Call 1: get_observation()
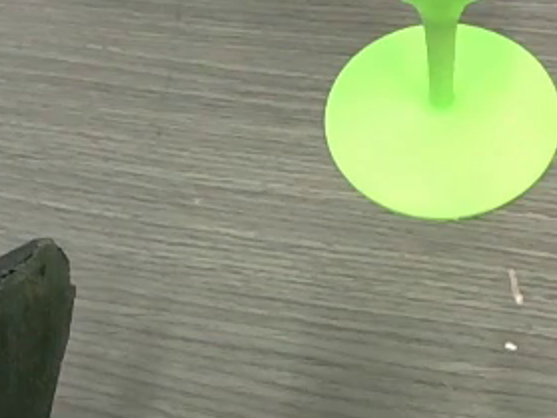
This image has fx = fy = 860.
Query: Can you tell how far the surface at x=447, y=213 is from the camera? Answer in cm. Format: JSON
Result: {"value_cm": 25.2}
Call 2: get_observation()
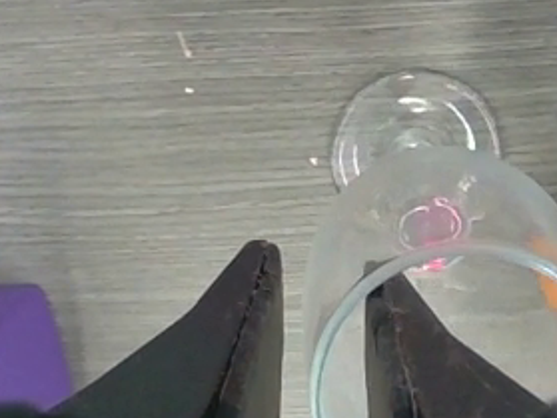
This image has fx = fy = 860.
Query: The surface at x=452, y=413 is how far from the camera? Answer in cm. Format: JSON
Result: {"value_cm": 7.8}
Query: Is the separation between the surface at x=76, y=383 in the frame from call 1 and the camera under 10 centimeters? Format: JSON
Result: {"value": false}
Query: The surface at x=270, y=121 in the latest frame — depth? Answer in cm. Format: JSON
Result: {"value_cm": 34.0}
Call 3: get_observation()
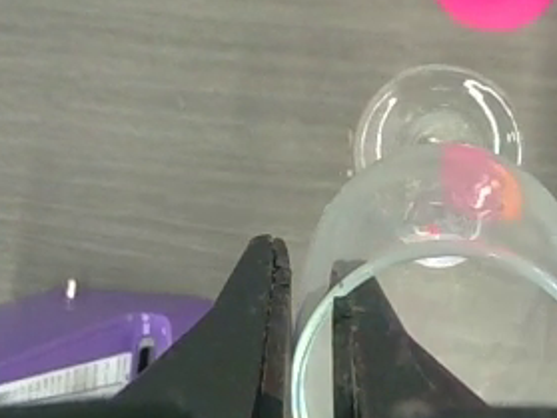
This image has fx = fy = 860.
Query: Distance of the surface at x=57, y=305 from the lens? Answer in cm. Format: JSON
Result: {"value_cm": 44.1}
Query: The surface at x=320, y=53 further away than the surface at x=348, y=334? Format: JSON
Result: {"value": true}
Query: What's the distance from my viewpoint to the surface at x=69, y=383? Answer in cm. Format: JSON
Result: {"value_cm": 35.0}
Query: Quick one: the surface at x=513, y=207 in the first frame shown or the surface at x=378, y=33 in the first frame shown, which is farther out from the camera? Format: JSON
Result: {"value": "surface at x=378, y=33 in the first frame shown"}
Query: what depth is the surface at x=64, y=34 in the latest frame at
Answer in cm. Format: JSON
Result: {"value_cm": 51.3}
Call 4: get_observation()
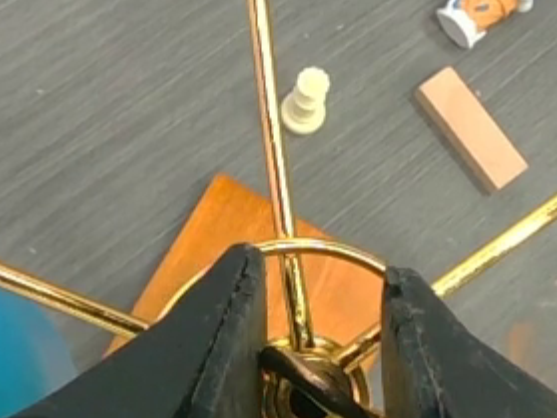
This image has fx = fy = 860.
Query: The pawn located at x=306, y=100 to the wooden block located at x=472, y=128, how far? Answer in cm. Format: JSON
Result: {"value_cm": 9.9}
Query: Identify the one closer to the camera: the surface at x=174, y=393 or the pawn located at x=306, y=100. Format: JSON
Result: {"value": "surface at x=174, y=393"}
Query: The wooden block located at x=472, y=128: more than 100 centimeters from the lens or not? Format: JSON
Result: {"value": false}
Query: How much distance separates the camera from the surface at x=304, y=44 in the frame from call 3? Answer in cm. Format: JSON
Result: {"value_cm": 49.2}
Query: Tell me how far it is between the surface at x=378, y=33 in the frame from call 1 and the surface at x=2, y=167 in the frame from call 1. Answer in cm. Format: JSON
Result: {"value_cm": 13.3}
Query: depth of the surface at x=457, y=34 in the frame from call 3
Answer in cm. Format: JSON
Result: {"value_cm": 47.9}
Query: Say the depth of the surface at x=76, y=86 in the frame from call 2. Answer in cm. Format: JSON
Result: {"value_cm": 34.6}
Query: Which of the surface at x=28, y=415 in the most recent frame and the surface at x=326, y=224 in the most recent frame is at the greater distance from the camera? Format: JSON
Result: {"value": "surface at x=326, y=224 in the most recent frame"}
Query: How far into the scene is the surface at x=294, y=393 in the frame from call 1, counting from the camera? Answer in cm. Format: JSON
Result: {"value_cm": 23.5}
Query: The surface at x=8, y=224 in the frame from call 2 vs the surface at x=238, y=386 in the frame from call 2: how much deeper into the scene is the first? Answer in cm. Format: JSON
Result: {"value_cm": 27.4}
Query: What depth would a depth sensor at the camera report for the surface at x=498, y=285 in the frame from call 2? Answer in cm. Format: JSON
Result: {"value_cm": 13.1}
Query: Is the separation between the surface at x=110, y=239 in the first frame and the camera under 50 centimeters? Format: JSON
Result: {"value": true}
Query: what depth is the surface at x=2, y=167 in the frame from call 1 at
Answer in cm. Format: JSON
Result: {"value_cm": 29.1}
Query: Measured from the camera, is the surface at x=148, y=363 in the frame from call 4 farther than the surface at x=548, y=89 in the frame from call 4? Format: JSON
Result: {"value": false}
